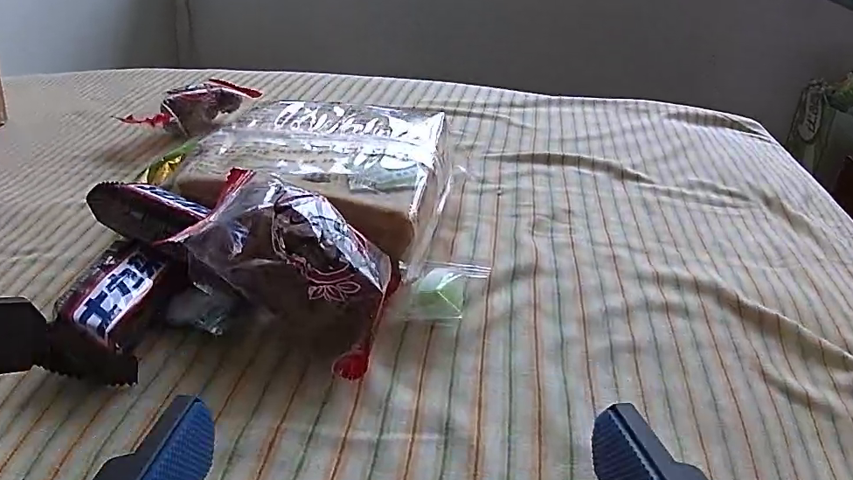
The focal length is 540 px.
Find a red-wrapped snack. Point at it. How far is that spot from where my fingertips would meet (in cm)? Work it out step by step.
Where the fingertips would meet: at (403, 409), depth ~ 12.9 cm
Red-wrapped snack: at (276, 242), depth ~ 15.4 cm
Ahead = object depth - fingertip depth = 15.4 - 12.9 = 2.5 cm
Right of the fingertips ~ -3.7 cm
Down from the fingertips ~ -4.2 cm
Distance = sqrt(ahead**2 + right**2 + down**2) = sqrt(2.5**2 + (-3.7)**2 + (-4.2)**2) = 6.1 cm
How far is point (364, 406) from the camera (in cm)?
15.1
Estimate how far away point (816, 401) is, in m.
0.15
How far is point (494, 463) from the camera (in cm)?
13.5
